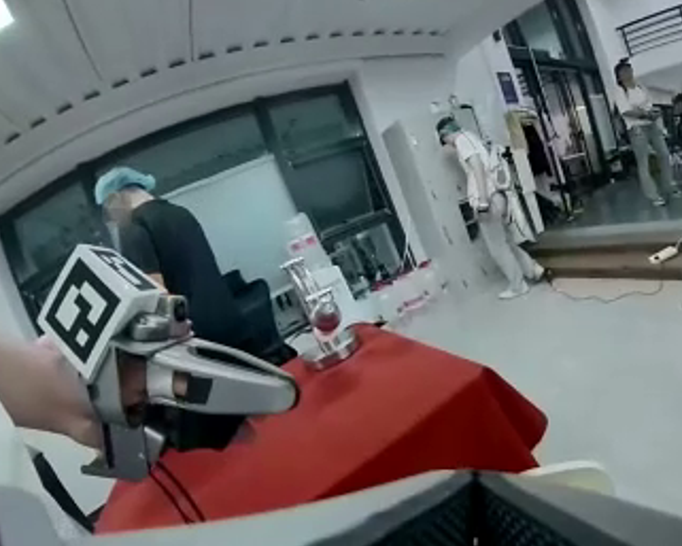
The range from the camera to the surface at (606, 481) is 0.30 m.
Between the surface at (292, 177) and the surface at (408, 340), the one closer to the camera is the surface at (408, 340).
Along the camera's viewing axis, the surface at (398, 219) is 3.44 m out.
